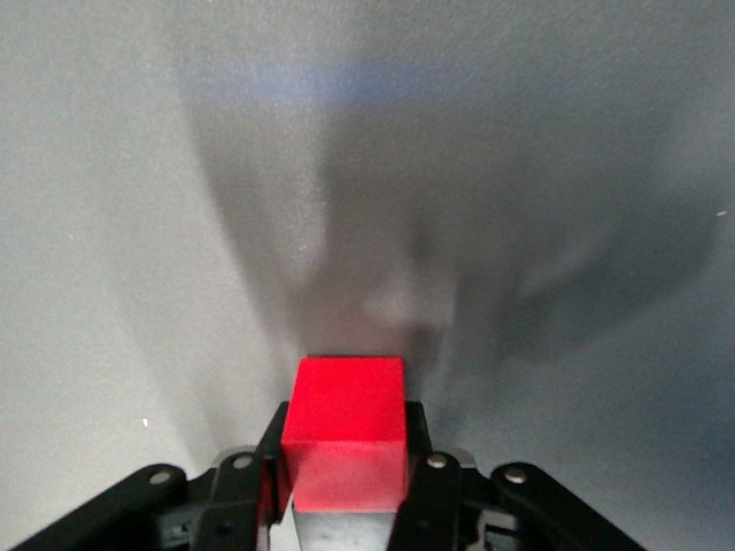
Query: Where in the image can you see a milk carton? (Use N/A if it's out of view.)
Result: N/A
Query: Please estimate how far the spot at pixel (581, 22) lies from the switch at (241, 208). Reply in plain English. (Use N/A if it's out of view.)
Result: N/A
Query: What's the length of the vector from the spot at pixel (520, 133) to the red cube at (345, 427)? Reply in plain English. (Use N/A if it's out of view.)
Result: Approximately 9.2 cm.
